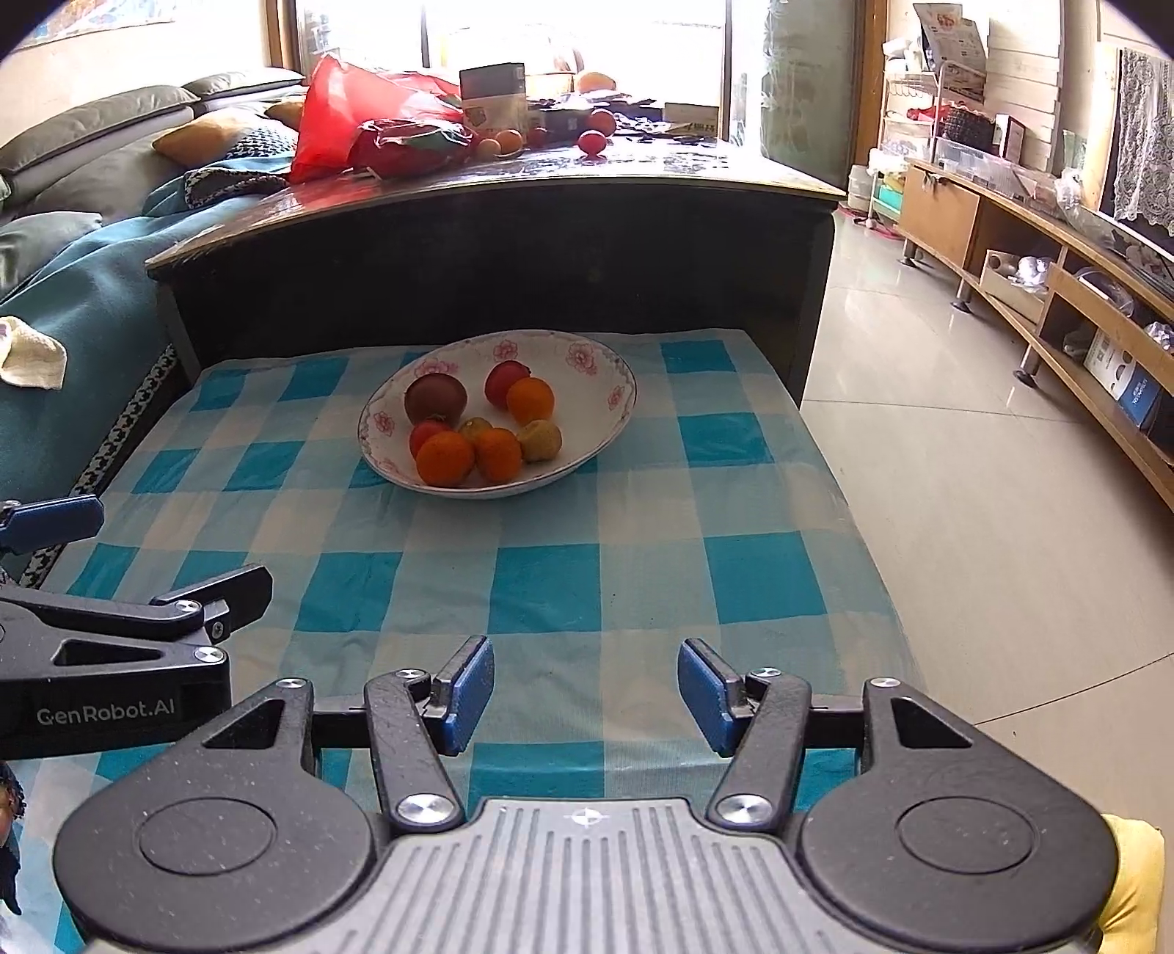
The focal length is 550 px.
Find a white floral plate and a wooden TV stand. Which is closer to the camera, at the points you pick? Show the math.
White floral plate: pixel (593, 382), depth ≈ 37.1 cm
Wooden TV stand: pixel (955, 220), depth ≈ 113.3 cm
Depths: 37.1 < 113.3
Answer: white floral plate
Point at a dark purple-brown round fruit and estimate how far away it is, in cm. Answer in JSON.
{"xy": [434, 395], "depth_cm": 33.7}
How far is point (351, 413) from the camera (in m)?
0.397
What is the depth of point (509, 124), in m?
0.573
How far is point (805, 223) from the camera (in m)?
0.377
